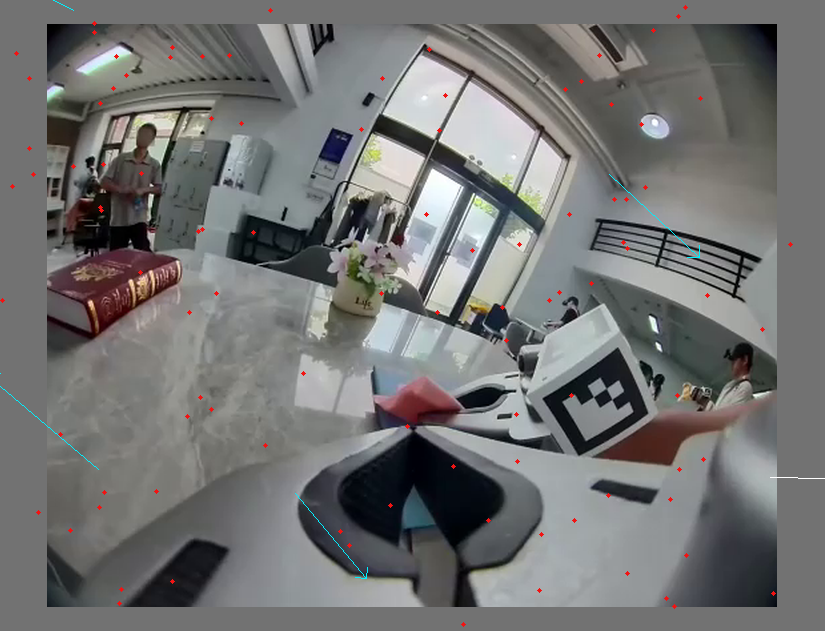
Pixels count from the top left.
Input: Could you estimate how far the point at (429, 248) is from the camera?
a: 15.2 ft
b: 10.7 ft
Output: b
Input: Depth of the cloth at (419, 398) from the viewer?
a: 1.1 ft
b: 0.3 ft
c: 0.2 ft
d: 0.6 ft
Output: d
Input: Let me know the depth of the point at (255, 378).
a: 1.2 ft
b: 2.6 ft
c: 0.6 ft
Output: c
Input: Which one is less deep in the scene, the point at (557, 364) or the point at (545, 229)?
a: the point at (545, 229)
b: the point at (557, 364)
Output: b
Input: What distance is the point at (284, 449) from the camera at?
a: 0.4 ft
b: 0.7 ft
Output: a
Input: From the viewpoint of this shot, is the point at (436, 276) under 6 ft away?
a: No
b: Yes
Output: a
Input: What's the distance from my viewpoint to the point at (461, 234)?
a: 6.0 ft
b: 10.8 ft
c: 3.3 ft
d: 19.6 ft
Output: b
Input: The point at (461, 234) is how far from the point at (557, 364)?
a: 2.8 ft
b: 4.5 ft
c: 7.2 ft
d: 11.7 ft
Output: d
